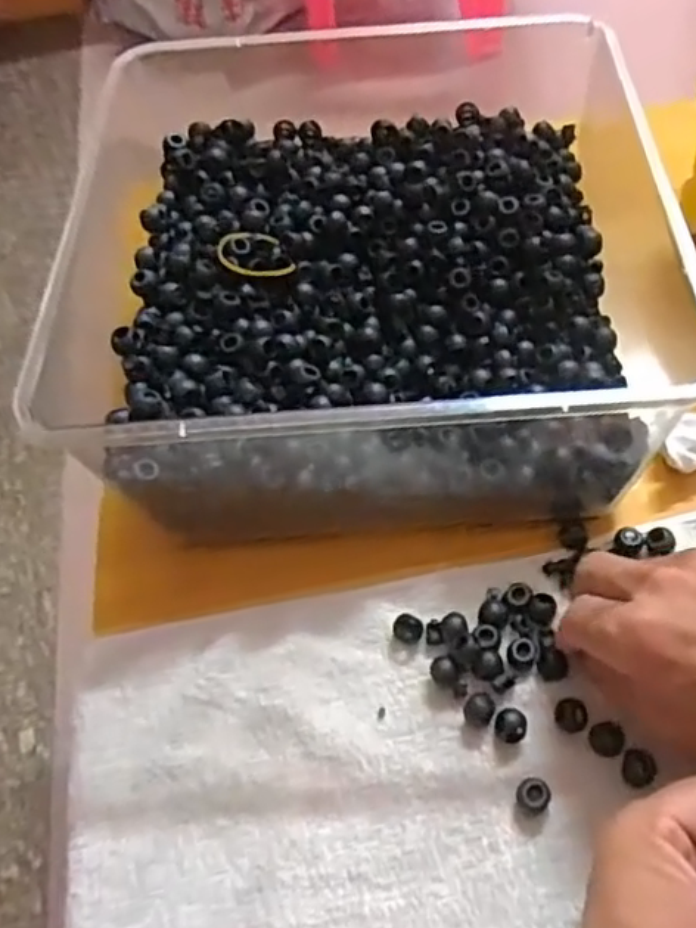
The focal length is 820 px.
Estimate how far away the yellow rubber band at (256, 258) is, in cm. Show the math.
Edge pixels: (217, 261), (296, 261)
Actual size: about 4.6 cm
Apparent size = 296 - 217 = 79 px
Distance from the camera = focal length * actual size / apparent size = 820 * 4.6 / 79 = 47.7 cm
